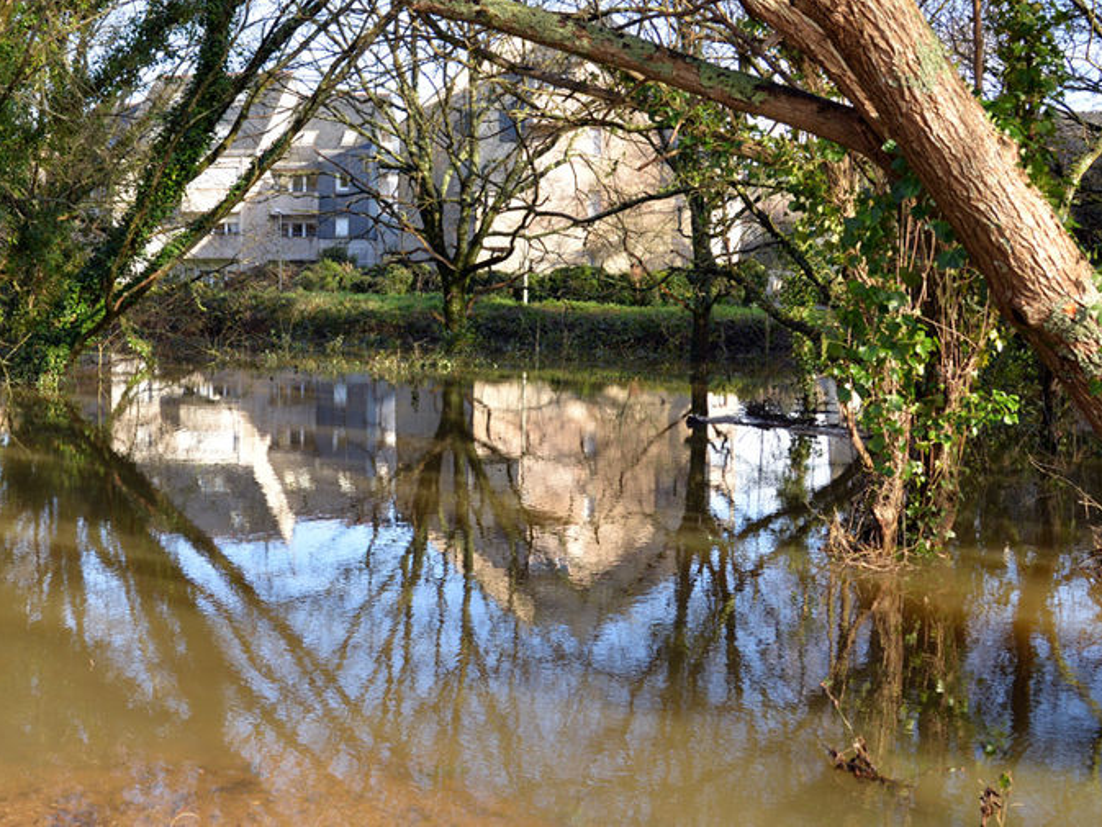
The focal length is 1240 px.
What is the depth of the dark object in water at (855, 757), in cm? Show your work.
Opposite edges: (826, 749), (892, 781)
True size ≈ 30.5 cm
Size in the image = √((892 − 826)² + (781 − 749)²) = 73 px
Distance = focal length × true size ÷ size in the image = 1240 × 30.5 ÷ 73 = 518.1 cm
